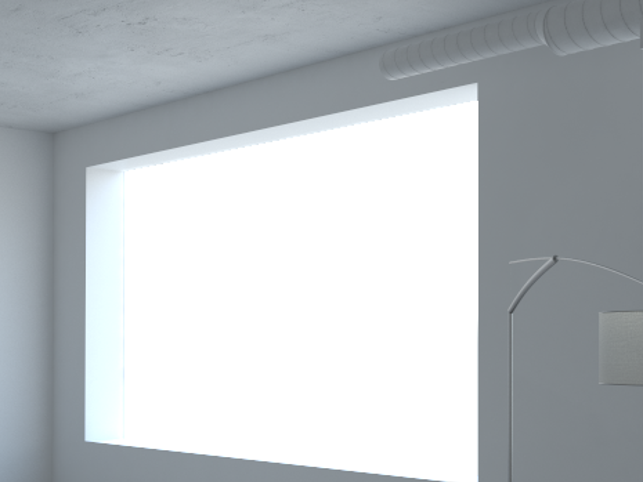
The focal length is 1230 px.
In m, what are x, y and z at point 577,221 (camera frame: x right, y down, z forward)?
(1.33, -0.10, 6.33)

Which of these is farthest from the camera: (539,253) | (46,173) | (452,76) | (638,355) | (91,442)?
(46,173)

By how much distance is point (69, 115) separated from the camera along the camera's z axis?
10.2m

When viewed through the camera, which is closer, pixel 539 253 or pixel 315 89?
pixel 539 253

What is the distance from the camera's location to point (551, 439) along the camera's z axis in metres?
6.37

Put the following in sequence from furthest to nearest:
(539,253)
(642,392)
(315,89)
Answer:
(315,89)
(539,253)
(642,392)

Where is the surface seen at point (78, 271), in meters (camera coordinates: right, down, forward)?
(-2.02, 0.27, 10.60)

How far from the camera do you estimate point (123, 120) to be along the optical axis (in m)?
10.1

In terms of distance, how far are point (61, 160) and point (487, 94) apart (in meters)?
5.10

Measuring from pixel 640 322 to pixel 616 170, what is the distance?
3.06 m

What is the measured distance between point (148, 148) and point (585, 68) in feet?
14.4

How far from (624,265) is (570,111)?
905 millimetres

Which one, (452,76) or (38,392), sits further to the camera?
(38,392)

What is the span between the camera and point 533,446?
6469 mm

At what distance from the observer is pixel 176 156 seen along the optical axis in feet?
32.5

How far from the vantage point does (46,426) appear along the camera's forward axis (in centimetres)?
1080

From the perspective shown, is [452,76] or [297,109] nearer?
[452,76]

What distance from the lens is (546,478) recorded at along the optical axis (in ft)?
20.9

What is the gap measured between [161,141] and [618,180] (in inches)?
176

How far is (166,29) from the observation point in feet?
24.3

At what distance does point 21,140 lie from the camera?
10.9m

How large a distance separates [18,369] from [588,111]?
6146mm

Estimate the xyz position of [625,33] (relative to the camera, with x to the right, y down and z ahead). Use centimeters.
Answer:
(134, -91, 535)
